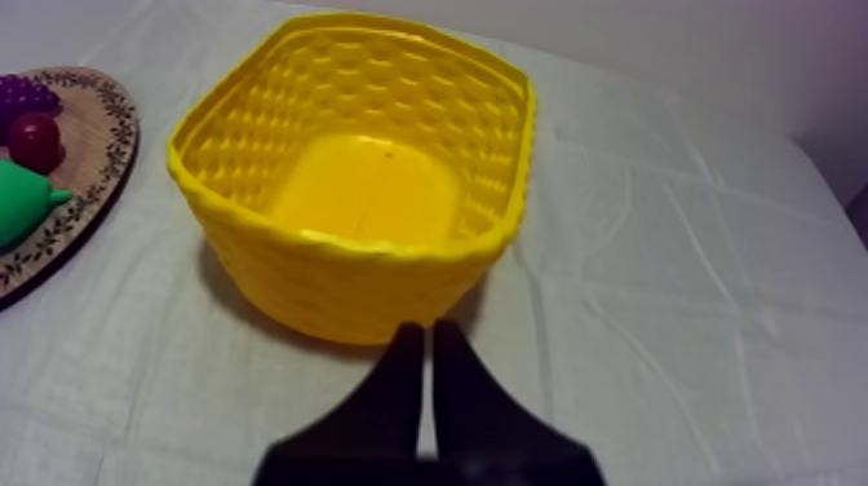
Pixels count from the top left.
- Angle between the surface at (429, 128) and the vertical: 11°
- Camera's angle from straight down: 43°
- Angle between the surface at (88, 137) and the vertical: 77°
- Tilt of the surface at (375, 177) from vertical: 89°
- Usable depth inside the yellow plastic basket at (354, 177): 10.3 cm
